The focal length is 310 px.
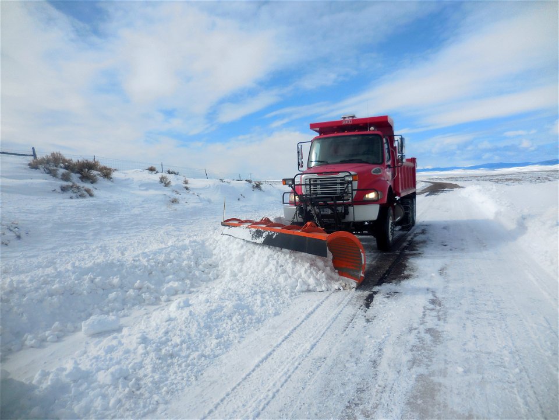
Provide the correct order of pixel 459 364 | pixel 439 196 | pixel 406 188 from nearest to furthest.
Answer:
pixel 459 364 → pixel 406 188 → pixel 439 196

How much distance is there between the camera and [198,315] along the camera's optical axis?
374cm

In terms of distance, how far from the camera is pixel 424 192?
26312 mm

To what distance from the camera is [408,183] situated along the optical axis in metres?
9.93

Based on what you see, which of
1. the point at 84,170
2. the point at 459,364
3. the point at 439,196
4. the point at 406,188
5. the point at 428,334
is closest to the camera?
the point at 459,364

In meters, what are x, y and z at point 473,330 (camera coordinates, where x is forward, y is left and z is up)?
(3.32, -2.06, -1.28)

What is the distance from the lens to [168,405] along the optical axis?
2.50 metres

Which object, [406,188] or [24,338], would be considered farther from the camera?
[406,188]

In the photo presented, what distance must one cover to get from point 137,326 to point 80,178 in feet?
33.1

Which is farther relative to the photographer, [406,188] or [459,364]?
[406,188]

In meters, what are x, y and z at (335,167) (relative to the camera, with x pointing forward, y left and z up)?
(6.71, -1.21, 0.92)

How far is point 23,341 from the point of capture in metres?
3.49

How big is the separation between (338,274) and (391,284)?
82 centimetres

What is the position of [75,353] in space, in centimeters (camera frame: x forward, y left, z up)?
(313, 204, -144)

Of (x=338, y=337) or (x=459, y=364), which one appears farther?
(x=338, y=337)

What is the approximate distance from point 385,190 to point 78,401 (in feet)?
19.1

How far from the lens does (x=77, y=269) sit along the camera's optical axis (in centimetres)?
477

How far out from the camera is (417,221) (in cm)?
1148

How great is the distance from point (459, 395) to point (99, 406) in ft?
9.18

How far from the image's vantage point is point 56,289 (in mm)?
4223

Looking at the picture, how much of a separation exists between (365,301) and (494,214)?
30.1ft

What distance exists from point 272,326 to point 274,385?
40.2 inches

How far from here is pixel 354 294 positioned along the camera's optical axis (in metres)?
4.46
